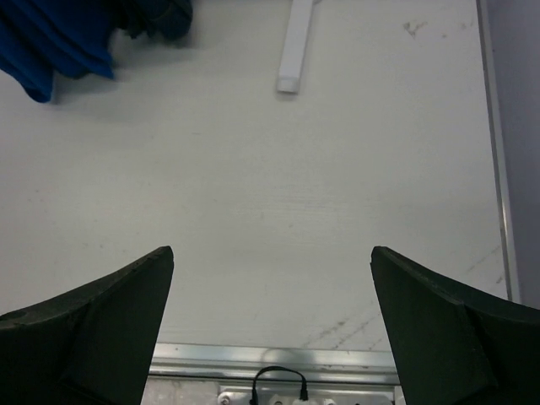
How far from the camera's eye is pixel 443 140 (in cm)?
44.0

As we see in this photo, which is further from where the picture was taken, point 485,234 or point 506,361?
point 485,234

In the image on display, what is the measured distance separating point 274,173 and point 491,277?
298 millimetres

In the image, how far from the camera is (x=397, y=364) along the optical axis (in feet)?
0.391

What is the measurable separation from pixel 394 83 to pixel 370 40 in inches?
2.97

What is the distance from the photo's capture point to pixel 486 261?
40.7 cm

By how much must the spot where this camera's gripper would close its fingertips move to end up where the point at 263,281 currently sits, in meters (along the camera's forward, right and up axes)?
(0.262, -0.011, -0.072)

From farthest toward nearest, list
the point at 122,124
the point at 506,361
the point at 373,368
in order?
the point at 122,124, the point at 373,368, the point at 506,361

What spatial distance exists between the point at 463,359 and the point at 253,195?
1.198ft

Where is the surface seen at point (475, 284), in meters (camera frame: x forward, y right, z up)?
(0.401, 0.246, -0.098)

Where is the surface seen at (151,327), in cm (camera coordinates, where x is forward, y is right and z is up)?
(12.3, -4.6, -4.6)

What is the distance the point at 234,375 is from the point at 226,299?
0.088 metres

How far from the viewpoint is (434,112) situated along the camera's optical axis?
17.65 inches

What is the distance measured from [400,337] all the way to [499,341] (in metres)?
0.055

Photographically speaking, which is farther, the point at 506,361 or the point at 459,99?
the point at 459,99

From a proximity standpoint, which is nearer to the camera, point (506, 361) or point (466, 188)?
point (506, 361)

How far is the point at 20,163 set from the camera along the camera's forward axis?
1.483ft

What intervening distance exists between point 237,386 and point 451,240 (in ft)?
1.032

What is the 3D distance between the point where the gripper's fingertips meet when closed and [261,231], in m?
0.275

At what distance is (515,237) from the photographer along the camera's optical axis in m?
0.413

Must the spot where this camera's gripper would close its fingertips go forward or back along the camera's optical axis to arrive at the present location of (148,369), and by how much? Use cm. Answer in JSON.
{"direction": "back", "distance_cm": 2.7}

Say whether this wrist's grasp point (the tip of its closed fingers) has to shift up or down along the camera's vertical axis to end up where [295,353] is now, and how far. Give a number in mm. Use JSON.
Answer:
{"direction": "down", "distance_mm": 153}

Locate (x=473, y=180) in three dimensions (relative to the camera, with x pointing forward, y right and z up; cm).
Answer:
(42.7, 25.9, 3.1)

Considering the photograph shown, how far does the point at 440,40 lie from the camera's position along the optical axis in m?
0.472

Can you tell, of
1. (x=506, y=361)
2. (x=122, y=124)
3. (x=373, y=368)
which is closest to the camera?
(x=506, y=361)

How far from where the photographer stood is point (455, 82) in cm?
45.7

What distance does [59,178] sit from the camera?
1.460 ft
